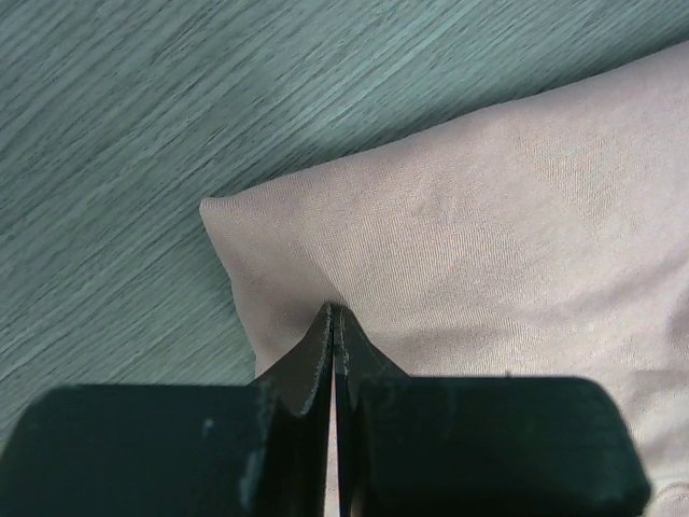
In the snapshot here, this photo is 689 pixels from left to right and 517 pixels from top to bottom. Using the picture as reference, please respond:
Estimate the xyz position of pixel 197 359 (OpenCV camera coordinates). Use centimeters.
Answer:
(-5.6, 3.7, 15.8)

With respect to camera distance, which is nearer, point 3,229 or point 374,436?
point 374,436

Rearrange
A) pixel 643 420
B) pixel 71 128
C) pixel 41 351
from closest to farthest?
pixel 71 128 → pixel 41 351 → pixel 643 420

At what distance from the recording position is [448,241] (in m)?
0.130

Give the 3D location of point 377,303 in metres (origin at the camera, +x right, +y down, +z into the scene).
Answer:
(0.010, 0.014, 0.136)

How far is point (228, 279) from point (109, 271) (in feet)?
0.129

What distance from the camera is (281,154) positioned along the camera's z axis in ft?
0.457

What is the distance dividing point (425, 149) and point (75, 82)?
104mm

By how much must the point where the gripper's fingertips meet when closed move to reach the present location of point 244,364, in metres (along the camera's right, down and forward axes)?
(-0.035, 0.022, 0.013)

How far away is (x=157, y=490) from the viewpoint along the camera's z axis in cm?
2.9

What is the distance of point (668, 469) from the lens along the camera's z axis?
184mm

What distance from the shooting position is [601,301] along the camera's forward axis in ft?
0.491

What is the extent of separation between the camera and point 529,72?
0.144 m

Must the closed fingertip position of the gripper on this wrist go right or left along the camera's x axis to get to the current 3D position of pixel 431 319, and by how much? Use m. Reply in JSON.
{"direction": "right", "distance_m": 0.032}

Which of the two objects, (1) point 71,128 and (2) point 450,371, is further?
(2) point 450,371

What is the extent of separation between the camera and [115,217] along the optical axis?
0.137 meters

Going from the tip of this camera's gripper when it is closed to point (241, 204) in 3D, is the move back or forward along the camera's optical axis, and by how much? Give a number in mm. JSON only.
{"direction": "back", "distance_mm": 27}

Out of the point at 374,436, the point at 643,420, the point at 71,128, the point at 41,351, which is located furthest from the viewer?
the point at 643,420

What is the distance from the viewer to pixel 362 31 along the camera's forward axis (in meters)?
0.131

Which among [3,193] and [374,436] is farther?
[3,193]

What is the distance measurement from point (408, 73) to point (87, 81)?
0.321ft

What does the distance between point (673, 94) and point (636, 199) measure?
3.3 cm

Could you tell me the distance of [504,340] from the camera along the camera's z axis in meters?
0.144

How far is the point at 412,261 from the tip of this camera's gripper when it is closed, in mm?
36

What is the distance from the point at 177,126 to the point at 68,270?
0.200ft

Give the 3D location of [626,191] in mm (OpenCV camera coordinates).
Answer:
(91, -23, 136)

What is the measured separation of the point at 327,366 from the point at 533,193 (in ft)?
0.280
